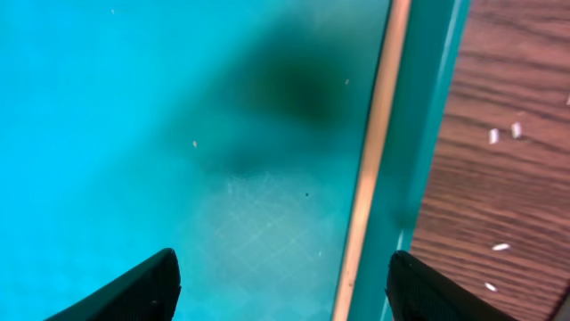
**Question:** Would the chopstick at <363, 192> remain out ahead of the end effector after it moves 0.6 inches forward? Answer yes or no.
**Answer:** yes

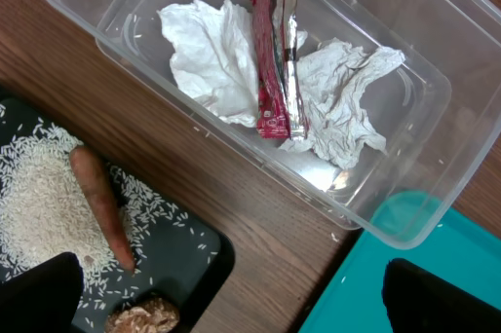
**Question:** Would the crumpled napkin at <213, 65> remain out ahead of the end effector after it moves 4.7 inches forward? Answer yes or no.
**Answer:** yes

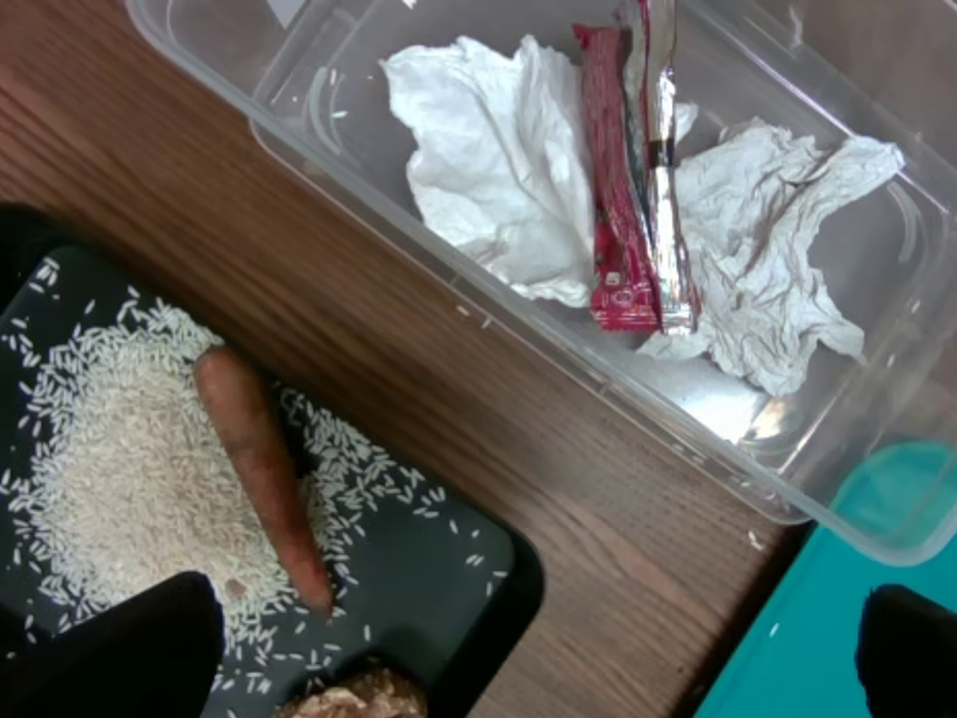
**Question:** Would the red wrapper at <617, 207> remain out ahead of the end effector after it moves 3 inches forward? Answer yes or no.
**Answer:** yes

